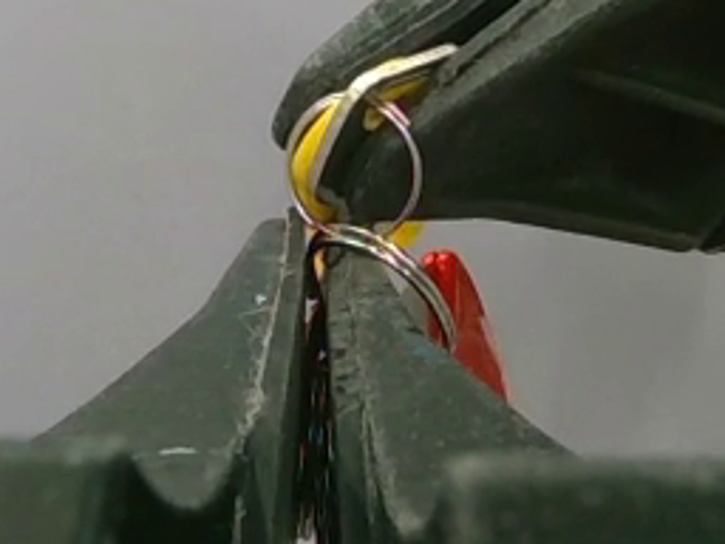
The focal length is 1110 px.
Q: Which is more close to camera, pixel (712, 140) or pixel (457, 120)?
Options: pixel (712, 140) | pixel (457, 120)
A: pixel (457, 120)
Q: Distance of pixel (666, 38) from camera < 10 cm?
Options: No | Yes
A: No
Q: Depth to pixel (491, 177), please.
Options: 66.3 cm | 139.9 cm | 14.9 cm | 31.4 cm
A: 14.9 cm
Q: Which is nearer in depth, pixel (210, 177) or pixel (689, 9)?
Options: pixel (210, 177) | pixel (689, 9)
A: pixel (689, 9)
